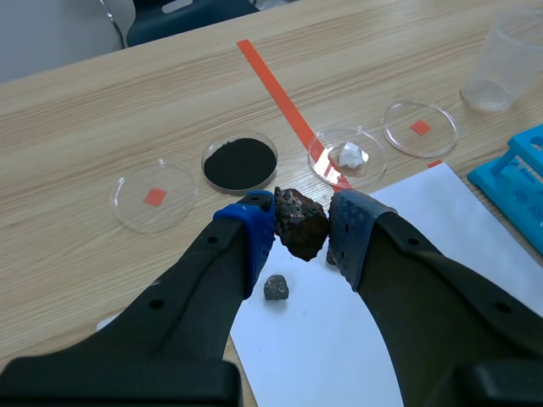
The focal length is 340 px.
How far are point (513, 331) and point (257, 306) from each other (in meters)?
0.260

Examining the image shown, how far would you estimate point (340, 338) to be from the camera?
29.3 centimetres

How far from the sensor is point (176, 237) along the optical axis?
347mm

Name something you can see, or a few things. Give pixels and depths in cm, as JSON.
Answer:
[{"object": "dark reddish-brown mineral", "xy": [299, 222], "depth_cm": 13.7}]

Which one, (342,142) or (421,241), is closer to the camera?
(421,241)

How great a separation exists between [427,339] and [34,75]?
1.995 ft

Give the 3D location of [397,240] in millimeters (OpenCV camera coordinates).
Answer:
(36, 9, 98)

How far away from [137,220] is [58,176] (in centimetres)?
12.3

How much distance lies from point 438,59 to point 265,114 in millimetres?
274

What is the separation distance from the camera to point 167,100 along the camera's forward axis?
0.453m

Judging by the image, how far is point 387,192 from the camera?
0.370 metres

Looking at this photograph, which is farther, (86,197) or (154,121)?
(154,121)

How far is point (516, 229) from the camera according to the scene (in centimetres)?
34.3

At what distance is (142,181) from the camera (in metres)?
0.384

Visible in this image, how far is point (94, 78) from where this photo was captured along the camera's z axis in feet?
1.577

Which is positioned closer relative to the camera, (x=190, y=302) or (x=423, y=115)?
(x=190, y=302)

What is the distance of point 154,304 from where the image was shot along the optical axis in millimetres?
78

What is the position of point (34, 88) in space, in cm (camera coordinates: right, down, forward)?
(-34.3, -17.3, 47.1)
